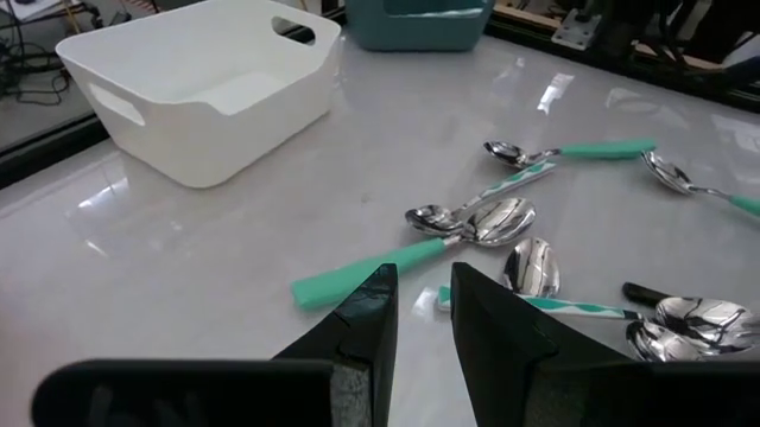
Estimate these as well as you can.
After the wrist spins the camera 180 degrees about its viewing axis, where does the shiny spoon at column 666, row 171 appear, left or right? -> Left
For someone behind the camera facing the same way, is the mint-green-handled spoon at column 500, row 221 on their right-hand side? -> Yes
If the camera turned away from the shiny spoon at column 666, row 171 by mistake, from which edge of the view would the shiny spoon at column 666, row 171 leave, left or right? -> Right
